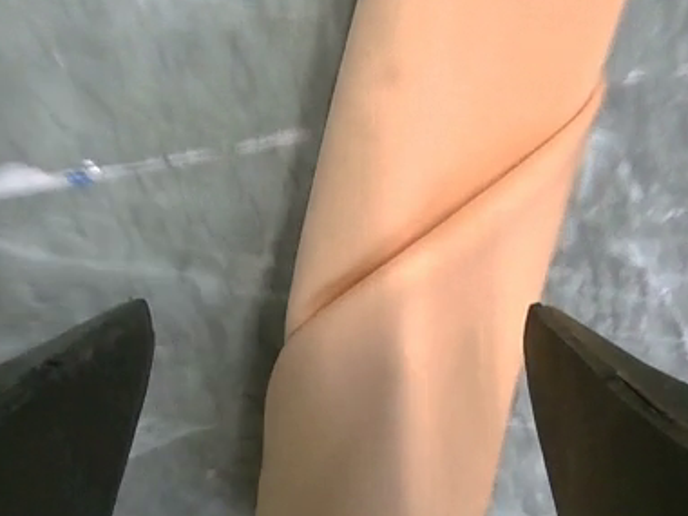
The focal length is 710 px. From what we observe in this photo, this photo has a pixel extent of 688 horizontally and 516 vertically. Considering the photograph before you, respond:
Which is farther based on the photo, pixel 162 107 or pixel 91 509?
pixel 162 107

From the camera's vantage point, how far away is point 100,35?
166 mm

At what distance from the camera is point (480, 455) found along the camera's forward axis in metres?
0.215

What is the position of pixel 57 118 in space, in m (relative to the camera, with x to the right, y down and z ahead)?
(-0.067, -0.033, 0.167)

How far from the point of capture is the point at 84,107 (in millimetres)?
169

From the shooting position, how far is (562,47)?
18.9cm

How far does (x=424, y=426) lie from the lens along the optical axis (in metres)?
0.196

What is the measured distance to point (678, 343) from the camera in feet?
0.932

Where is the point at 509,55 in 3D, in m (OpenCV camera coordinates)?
(0.043, -0.053, 0.184)

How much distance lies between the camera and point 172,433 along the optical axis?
0.659 feet

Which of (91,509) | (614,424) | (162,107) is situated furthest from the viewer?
(162,107)

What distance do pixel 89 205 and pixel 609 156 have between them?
6.67 inches

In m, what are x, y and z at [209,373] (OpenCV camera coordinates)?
(-0.038, 0.032, 0.201)

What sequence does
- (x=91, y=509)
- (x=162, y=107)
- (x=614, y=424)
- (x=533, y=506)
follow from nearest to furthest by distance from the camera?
1. (x=614, y=424)
2. (x=91, y=509)
3. (x=162, y=107)
4. (x=533, y=506)

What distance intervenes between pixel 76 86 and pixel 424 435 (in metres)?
0.126

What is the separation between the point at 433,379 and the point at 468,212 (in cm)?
4.7

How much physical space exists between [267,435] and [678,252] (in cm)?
17.6

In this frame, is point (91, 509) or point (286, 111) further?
point (286, 111)

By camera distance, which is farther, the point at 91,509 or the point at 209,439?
the point at 209,439

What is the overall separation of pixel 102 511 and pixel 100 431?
15mm

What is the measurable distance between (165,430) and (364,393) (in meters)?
0.058

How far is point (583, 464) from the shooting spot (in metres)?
0.113

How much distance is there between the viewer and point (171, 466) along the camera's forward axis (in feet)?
0.667
